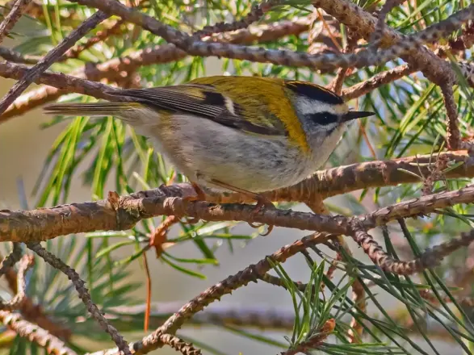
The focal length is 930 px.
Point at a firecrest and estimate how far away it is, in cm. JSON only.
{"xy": [234, 127], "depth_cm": 30.0}
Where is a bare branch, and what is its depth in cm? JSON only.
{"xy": [50, 60], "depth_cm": 22.9}
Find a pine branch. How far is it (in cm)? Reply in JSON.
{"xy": [92, 307], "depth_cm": 22.0}
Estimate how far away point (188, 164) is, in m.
0.289
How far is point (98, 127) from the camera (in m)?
0.330
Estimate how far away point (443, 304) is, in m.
0.216
